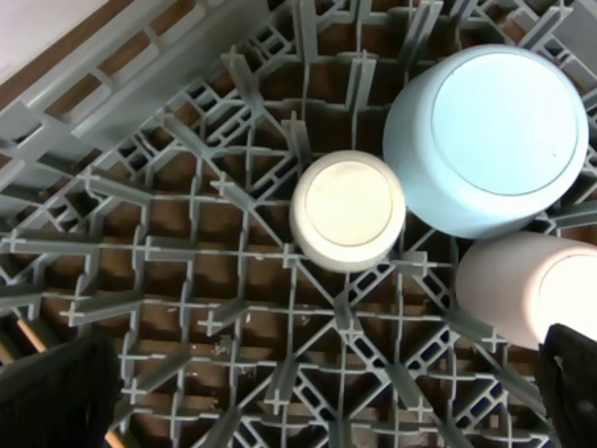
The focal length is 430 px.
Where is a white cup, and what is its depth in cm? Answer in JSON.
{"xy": [539, 281], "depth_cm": 21.9}
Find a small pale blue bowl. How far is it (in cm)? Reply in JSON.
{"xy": [486, 120], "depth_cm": 23.2}
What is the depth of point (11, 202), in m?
0.30
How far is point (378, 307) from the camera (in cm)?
31.0
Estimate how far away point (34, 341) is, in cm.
30.7
